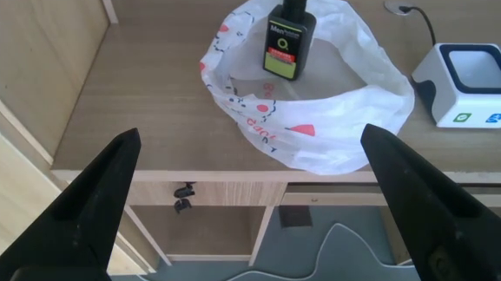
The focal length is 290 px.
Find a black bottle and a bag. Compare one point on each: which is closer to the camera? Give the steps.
Black bottle: at (291, 22), depth ≈ 39.1 cm
Bag: at (301, 117), depth ≈ 27.8 cm
Comparison: 27.8 < 39.1
Closer: bag
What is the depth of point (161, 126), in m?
0.41
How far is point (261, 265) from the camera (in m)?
0.98
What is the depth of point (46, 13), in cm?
36.4
